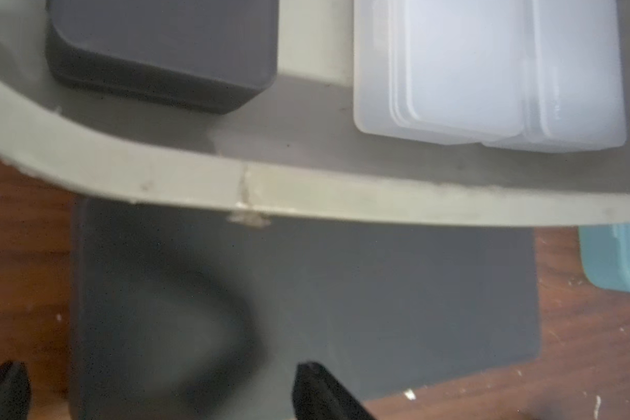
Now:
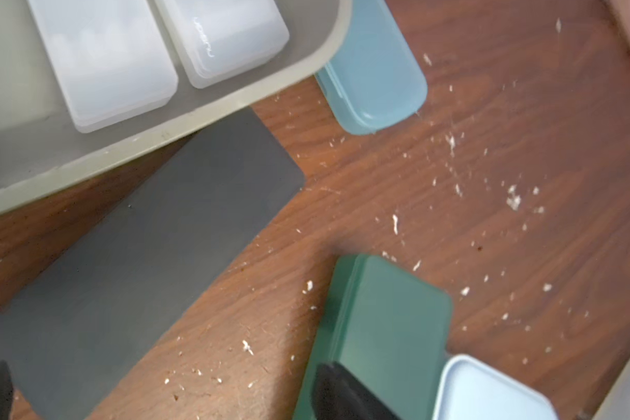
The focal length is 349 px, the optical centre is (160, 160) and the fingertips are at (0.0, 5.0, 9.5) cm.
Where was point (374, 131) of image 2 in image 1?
[616, 290]
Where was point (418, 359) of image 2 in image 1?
out of view
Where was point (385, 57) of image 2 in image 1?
out of view
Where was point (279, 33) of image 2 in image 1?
[618, 131]
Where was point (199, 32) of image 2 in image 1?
[553, 82]
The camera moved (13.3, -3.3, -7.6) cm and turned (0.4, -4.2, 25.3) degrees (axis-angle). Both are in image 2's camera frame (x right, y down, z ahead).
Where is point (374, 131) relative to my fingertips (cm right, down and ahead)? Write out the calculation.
Match in image 1: (616, 290)
Lens distortion: small
With the camera's turn undone = (616, 290) rotated by (-0.4, 4.2, -25.3) degrees = (708, 70)
Disparity in x = 708 − 374 = 334 px
Pixels from centre = 708 − 160 = 548 px
Depth = (focal length × move right − pixels from centre × move ahead) ÷ disparity = (349 × 13.3 − 548 × (-7.6)) ÷ 334 = (4641.7 − (-4164.8)) ÷ 334 = 8806.5 ÷ 334 = 26.4 cm
Right of the camera = (x − centre x) × depth ÷ focal length = (374 − 160) × 26.4 ÷ 349 = 16.2 cm
Down from the camera = (y − centre y) × depth ÷ focal length = (131 − 160) × 26.4 ÷ 349 = -2.2 cm
Offset = (right, down, depth) − fingertips = (16.2, -2.2, 26.4) − (0.0, 5.0, 9.5) = (16.2, -7.2, 16.9) cm
Between the fingers? no
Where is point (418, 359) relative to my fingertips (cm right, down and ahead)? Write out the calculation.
Match in image 1: out of view, so can't triangulate
Depth ≈ 21.3 cm
Right of the camera ≈ 15.8 cm
Down from the camera ≈ 11.4 cm
Offset = (right, down, depth) − fingertips = (15.8, 11.4, 21.3) − (0.0, 5.0, 9.5) = (15.8, 6.4, 11.8) cm
Between the fingers? no
